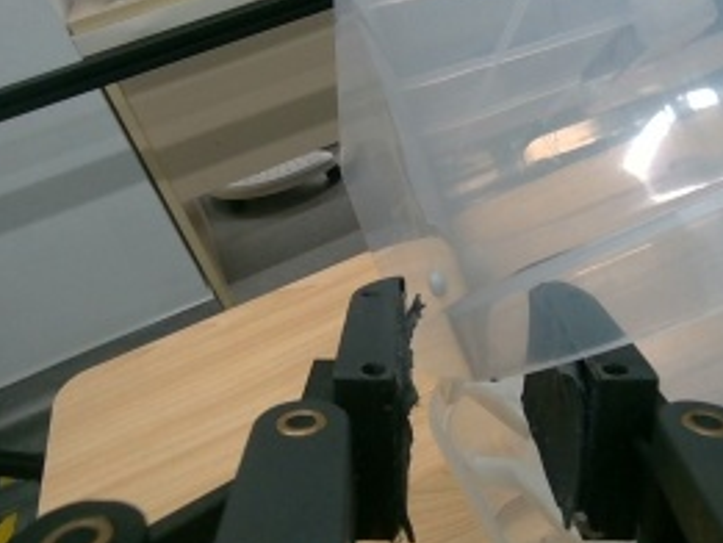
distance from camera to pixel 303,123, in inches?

56.6 in

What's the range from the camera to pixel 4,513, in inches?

48.3 in

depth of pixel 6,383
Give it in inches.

57.4 in

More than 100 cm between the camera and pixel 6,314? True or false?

true

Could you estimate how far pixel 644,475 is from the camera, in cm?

7.3 cm

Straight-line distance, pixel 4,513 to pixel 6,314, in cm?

42.6 cm

